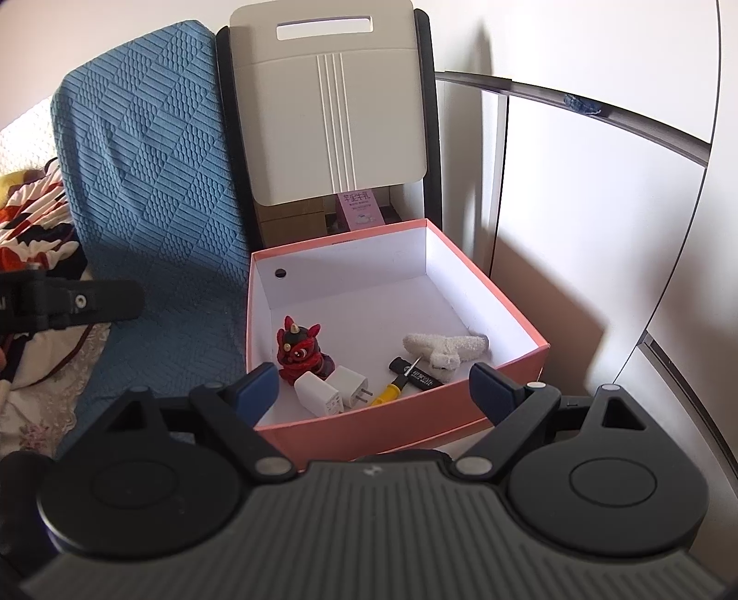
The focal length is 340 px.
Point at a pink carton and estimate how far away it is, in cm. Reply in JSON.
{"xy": [360, 208], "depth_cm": 145.2}
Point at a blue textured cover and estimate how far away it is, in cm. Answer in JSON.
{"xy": [148, 185], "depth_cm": 46.6}
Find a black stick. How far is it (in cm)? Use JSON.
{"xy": [418, 374], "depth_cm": 43.2}
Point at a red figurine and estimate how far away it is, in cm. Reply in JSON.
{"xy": [298, 351], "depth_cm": 40.0}
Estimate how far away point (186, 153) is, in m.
0.456
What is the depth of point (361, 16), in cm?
41.8
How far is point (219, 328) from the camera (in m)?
0.548
